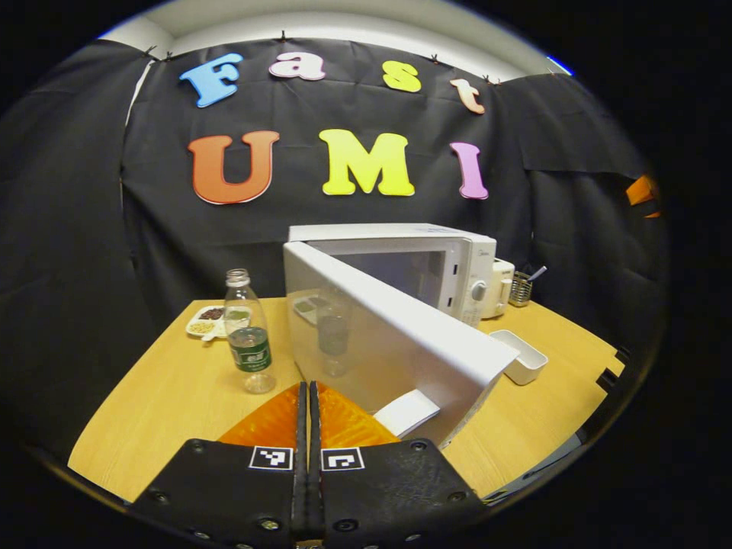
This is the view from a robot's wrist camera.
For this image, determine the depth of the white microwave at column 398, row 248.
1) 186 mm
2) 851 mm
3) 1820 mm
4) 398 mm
4) 398 mm
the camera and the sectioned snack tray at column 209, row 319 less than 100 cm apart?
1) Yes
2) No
1) Yes
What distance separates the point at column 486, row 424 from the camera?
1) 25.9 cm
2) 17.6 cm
1) 25.9 cm
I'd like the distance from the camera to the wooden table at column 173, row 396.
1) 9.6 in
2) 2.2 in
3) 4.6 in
1) 9.6 in
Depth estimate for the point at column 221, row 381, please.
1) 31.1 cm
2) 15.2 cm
1) 31.1 cm
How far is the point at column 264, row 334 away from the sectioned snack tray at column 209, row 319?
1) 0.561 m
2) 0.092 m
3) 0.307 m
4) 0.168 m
3) 0.307 m
